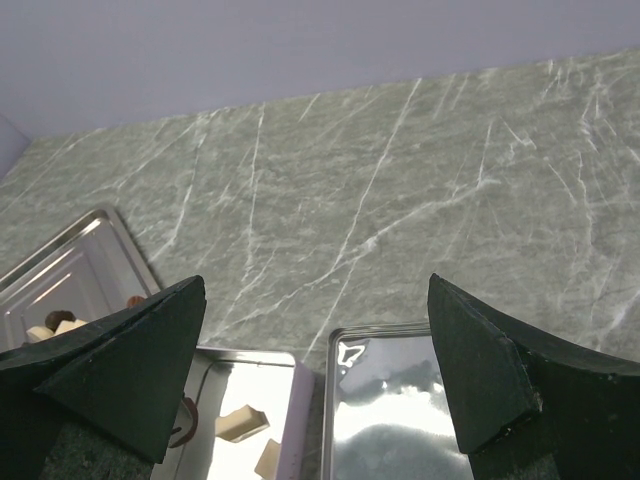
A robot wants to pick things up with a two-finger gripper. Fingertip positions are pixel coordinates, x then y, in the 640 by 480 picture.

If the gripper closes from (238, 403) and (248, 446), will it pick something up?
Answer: Yes

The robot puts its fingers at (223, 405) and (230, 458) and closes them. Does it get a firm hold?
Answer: Yes

